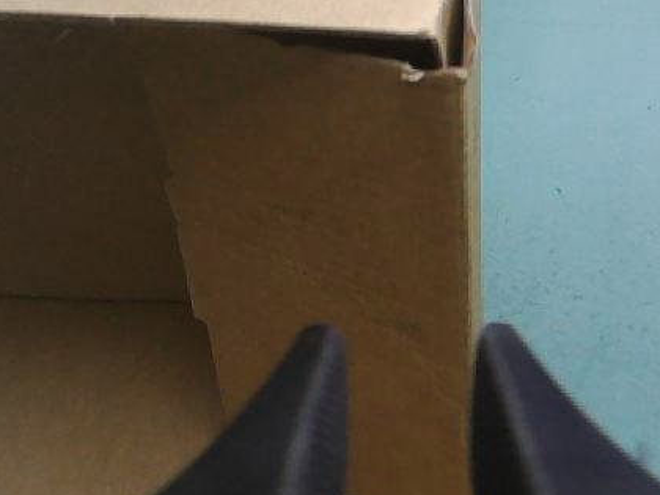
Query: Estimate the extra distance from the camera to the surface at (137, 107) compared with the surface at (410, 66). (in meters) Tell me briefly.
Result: About 0.107m.
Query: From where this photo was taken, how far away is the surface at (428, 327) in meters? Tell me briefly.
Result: 0.205m from the camera.
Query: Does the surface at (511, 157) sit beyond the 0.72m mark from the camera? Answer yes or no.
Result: No
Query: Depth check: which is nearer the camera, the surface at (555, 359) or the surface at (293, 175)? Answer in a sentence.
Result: That would be the surface at (293, 175).
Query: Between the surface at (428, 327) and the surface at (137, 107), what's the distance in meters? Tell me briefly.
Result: About 0.126m apart.
